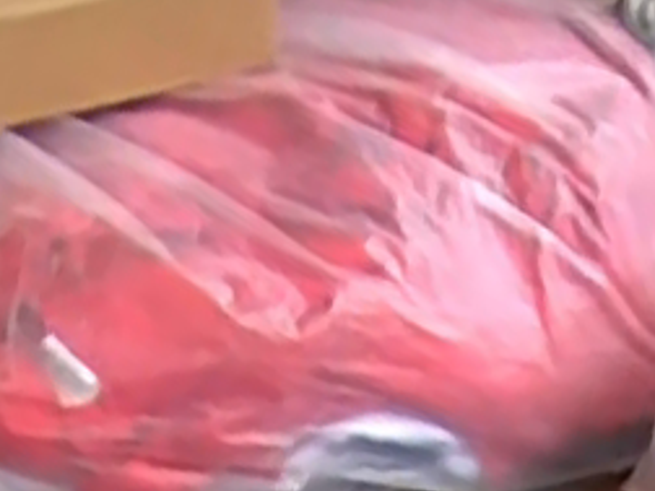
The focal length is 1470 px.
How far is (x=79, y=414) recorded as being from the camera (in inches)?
26.34

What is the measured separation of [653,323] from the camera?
2.707 feet

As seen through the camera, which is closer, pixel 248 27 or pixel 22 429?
pixel 22 429

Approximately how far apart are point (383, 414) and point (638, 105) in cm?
28.7

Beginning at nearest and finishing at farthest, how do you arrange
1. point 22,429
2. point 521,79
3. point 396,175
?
1. point 22,429
2. point 396,175
3. point 521,79

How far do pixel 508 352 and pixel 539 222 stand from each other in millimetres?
76

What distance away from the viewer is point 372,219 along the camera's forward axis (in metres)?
0.741

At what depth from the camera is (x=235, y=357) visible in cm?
67.9

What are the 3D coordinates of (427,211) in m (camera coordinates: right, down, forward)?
(0.051, -0.017, 0.754)

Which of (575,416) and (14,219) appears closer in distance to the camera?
(14,219)

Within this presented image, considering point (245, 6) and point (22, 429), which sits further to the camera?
point (245, 6)

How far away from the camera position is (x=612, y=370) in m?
0.811

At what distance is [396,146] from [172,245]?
0.458 feet

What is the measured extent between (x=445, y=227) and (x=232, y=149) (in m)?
0.118

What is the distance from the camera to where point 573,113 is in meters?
0.828

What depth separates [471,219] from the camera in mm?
765

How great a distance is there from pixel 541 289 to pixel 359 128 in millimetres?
128

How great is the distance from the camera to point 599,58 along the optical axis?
90.6 centimetres

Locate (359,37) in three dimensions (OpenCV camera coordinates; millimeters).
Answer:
(18, -118, 849)

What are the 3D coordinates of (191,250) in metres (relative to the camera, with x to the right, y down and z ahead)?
(-0.065, 0.003, 0.698)

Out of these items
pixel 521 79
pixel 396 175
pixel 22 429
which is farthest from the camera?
pixel 521 79

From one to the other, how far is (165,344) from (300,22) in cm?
25.3

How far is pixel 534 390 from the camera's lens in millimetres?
770
